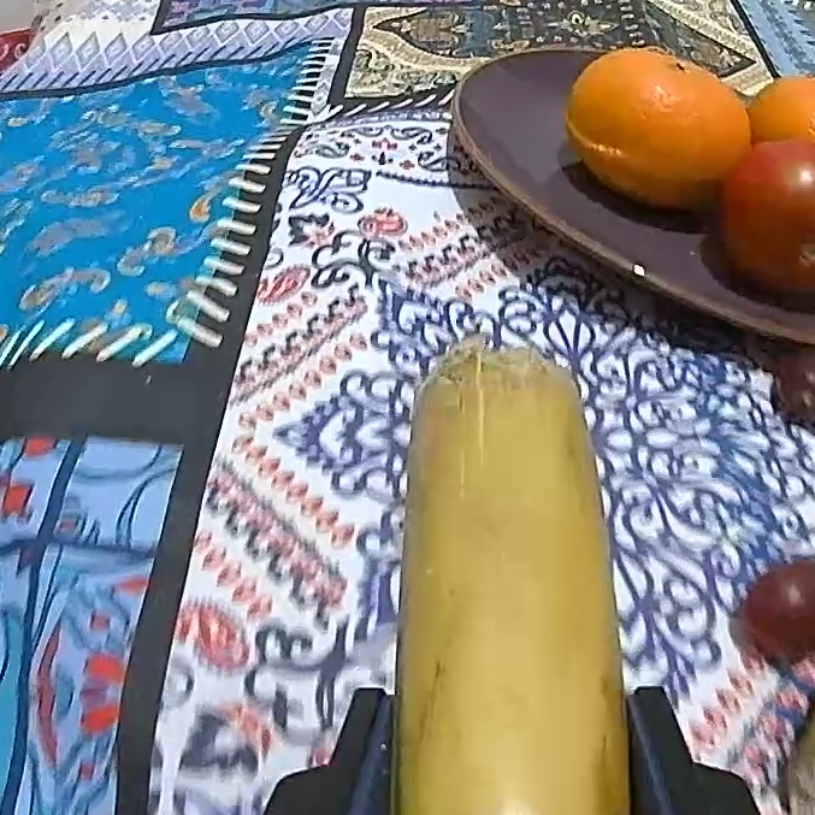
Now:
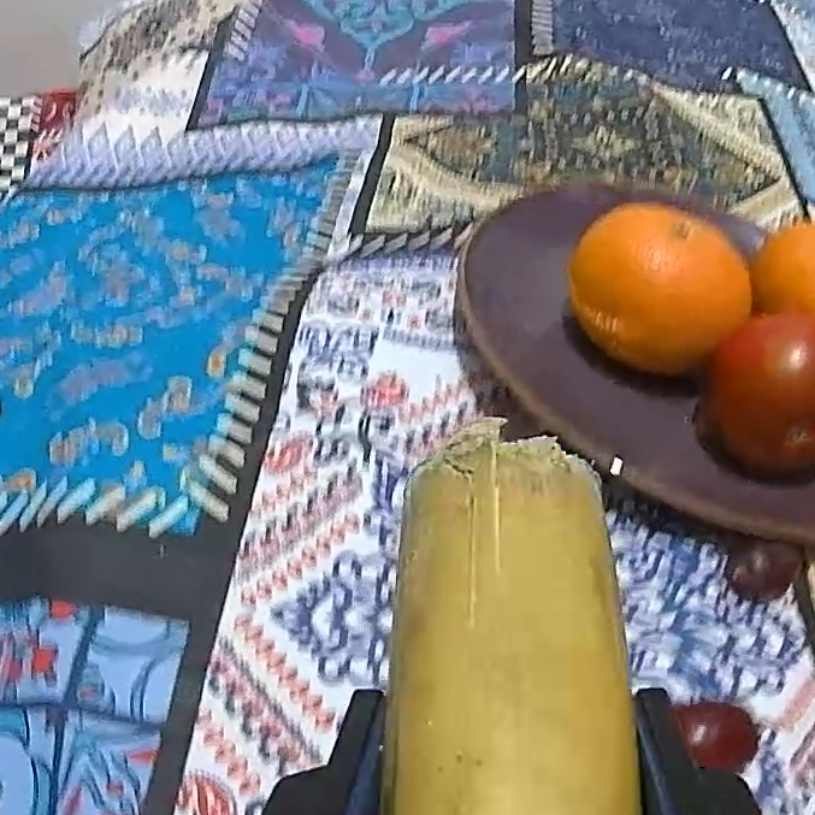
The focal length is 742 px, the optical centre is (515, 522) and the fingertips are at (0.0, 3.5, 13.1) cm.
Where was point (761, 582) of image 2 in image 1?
[795, 388]
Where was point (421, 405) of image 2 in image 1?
[421, 237]
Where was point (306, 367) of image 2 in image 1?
[297, 205]
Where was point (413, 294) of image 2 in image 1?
[404, 140]
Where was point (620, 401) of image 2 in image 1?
[628, 227]
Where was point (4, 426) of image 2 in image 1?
out of view
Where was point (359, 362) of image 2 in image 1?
[353, 198]
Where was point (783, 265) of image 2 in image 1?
[778, 109]
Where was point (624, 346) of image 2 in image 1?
[628, 174]
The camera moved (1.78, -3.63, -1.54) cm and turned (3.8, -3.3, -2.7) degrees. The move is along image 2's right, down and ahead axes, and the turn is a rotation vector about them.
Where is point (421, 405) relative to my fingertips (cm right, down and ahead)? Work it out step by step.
In image 1: (421, 237)
Lens distortion: too large to triangulate
Depth ≈ 23.6 cm
Right of the camera = (x - centre x) · depth / focal length = (421 - 515) · 23.6 / 742 = -3.0 cm
Down from the camera = (y - centre y) · depth / focal length = (405 - 522) · 23.6 / 742 = -3.7 cm
From the fingertips = (right, down, depth) - fingertips = (-3.0, -3.7, 23.6) - (0.0, 3.5, 13.1) = (-3.0, -7.2, 10.5) cm
Between the fingers? no
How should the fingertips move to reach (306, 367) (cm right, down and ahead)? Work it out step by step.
In image 1: (297, 205)
Lens distortion: too large to triangulate
Depth ≈ 23.3 cm
Right of the camera ≈ -6.9 cm
Down from the camera ≈ -5.1 cm
From the fingertips = (right, down, depth) - fingertips = (-6.9, -5.1, 23.3) - (0.0, 3.5, 13.1) = (-6.9, -8.6, 10.2) cm
Between the fingers? no
